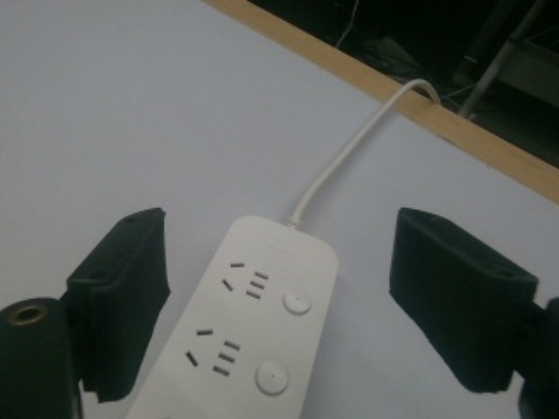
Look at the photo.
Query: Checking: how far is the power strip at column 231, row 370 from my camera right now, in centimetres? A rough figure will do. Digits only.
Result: 17
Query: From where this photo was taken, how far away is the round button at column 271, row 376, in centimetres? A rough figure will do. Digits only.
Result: 17
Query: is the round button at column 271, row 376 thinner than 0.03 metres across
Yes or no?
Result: yes
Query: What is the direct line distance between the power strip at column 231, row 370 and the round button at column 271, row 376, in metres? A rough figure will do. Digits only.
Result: 0.02
